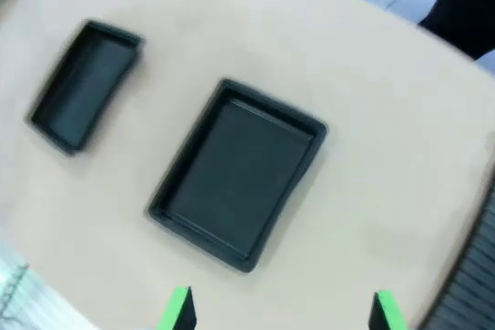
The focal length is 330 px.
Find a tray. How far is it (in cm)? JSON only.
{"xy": [250, 147], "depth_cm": 38.2}
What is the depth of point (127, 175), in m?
0.39
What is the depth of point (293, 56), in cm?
39.1
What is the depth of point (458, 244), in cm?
35.9
